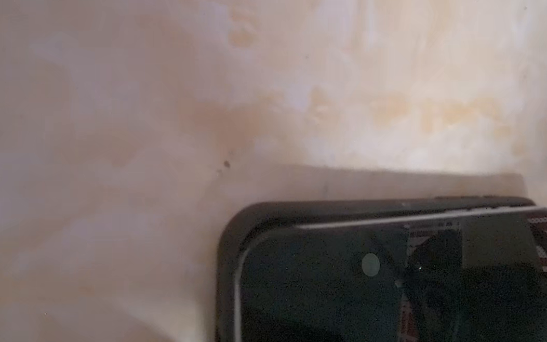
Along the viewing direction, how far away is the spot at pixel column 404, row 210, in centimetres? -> 11.0 centimetres
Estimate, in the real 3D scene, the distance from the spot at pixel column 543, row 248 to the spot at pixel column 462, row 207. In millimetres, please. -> 53 millimetres
